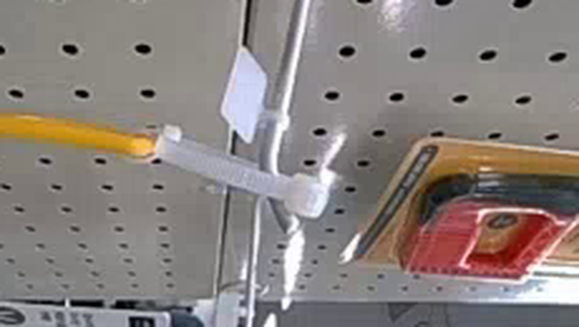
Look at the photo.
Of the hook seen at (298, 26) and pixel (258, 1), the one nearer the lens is the hook seen at (298, 26).
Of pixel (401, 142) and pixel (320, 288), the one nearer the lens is pixel (401, 142).
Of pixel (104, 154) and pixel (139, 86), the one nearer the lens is pixel (139, 86).
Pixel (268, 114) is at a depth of 129 mm.
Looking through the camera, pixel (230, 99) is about 117 mm away.
